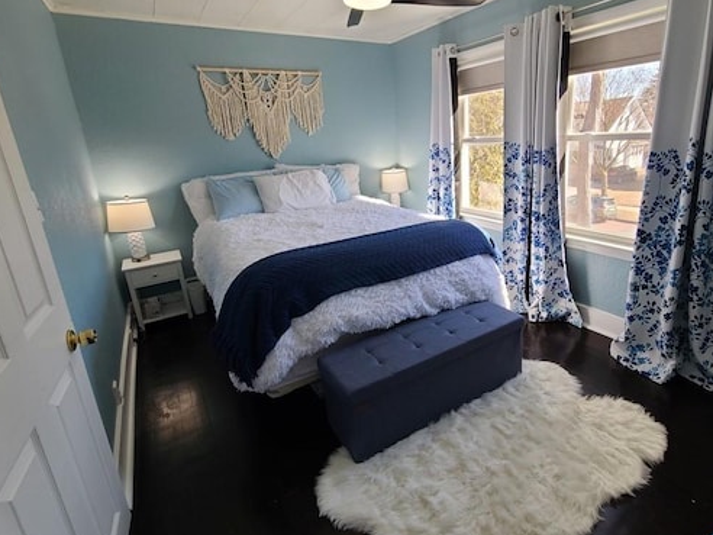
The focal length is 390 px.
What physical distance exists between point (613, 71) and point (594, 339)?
1762 millimetres

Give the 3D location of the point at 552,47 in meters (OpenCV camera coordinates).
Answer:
(1.27, -1.42, 2.31)

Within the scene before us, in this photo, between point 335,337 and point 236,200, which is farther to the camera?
point 236,200

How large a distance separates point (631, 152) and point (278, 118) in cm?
297

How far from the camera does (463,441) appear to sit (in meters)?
1.78

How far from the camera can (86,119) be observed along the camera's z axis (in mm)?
3193

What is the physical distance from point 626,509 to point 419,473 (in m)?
0.78

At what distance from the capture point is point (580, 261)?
2609mm

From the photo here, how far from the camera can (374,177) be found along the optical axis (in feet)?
14.3

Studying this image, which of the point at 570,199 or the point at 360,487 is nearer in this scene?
the point at 360,487

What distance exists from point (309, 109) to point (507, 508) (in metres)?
3.59

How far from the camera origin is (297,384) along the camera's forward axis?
2.12 m

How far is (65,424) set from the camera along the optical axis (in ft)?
3.81

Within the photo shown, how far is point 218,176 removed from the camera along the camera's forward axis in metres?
3.67

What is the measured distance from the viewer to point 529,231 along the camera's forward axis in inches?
109

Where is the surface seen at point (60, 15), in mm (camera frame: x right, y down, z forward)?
(-2099, -1820, 2957)

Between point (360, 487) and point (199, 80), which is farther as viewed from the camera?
point (199, 80)

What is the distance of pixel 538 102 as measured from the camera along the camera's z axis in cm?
247

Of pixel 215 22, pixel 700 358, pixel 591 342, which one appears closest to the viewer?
pixel 700 358

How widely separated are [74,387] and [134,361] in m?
1.67

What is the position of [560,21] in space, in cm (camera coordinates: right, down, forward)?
(128, -155, 224)

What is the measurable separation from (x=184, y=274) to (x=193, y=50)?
1.93 metres

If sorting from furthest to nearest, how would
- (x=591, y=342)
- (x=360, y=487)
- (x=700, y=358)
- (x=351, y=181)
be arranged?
(x=351, y=181)
(x=591, y=342)
(x=700, y=358)
(x=360, y=487)
